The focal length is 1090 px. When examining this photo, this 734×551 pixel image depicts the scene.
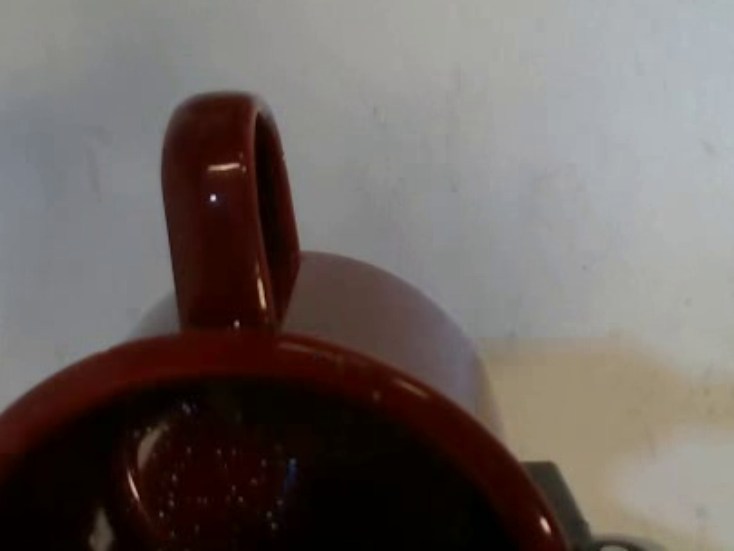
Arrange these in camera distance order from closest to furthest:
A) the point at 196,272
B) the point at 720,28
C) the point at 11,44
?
1. the point at 196,272
2. the point at 720,28
3. the point at 11,44

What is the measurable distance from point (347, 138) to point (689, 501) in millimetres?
112

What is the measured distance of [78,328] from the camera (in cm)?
26.6

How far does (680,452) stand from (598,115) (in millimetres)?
77

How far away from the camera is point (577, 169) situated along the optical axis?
0.813 feet

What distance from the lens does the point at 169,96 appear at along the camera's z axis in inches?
10.24

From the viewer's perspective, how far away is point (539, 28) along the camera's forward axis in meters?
0.248

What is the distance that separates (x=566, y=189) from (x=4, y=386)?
0.144 meters

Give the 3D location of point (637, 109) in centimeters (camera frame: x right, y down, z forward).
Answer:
(5.9, -3.6, 24.6)

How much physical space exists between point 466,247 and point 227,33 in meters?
0.075

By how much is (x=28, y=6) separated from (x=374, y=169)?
9.3 cm

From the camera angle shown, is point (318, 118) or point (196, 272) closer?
point (196, 272)

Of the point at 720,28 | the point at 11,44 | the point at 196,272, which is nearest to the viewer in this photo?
the point at 196,272

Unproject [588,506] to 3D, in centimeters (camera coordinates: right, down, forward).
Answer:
(5.0, 5.2, 24.9)

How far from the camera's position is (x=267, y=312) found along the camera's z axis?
0.134 meters

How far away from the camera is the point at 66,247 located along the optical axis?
0.266 meters

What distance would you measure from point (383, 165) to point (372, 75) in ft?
0.068

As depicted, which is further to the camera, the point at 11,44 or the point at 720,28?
the point at 11,44

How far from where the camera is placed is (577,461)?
25.0cm

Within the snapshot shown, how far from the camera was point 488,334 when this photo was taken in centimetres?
25.1

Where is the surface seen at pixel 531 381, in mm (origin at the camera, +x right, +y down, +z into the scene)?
(38, 24, 251)

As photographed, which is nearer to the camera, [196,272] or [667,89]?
[196,272]

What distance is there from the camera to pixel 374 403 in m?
0.129
